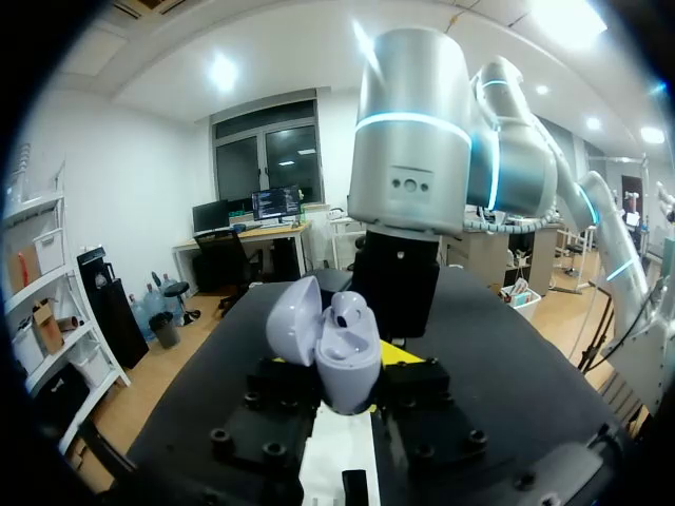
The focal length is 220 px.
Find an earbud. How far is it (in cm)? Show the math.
Location: (348, 305)
Edge pixels: (332, 311), (366, 306)
Apparent size = √((366 - 332)² + (311 - 306)²) = 34 px
Physical size ≈ 1.6 cm
Distance from the camera = focal length × physical size / apparent size = 220 × 1.6 / 34 = 10.4 cm
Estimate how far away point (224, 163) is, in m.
2.74
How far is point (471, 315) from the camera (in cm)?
39.5
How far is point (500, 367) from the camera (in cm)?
24.5
